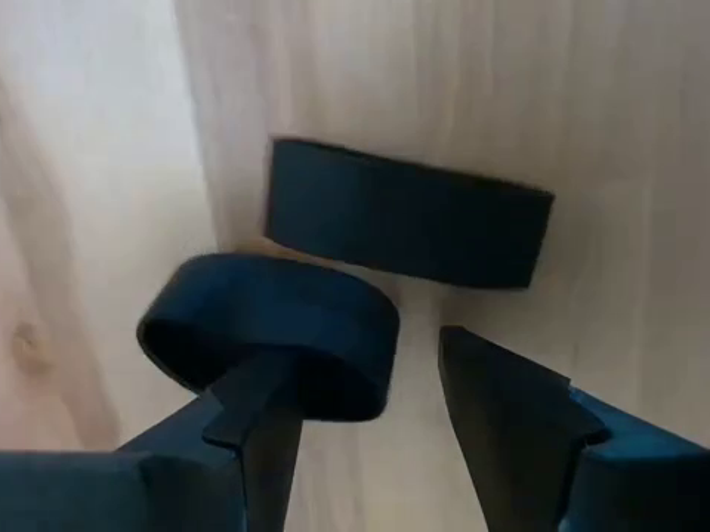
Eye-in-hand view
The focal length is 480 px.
From the camera, how far is the spot at pixel (586, 207)?
A. 0.105 meters
B. 0.050 meters
Answer:
A.
How far does the camera sit from the spot at pixel (401, 297)?
A. 0.228 meters
B. 0.970 meters
C. 0.470 meters
D. 0.110 meters
Answer:
D.
I'd like the distance from the camera to the spot at pixel (586, 269).
A. 0.178 meters
B. 0.109 meters
Answer:
B.
Can you tell how far the spot at pixel (209, 423) is from the camera?
A. 0.098 meters
B. 0.061 meters
C. 0.157 meters
D. 0.038 meters
Answer:
B.
What is the depth value of the spot at pixel (167, 166)?
A. 0.101 meters
B. 0.063 meters
Answer:
A.
At what distance from the camera does the spot at pixel (170, 404) appear?
A. 0.061 meters
B. 0.118 meters
Answer:
B.
what is distance of the spot at pixel (271, 22) to the camera
A. 0.195 meters
B. 0.093 meters
C. 0.282 meters
D. 0.135 meters
Answer:
B.
